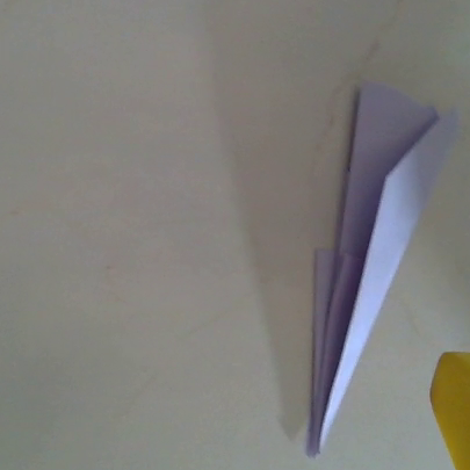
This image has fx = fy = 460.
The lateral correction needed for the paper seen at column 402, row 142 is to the right.
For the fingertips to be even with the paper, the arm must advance 190 millimeters.
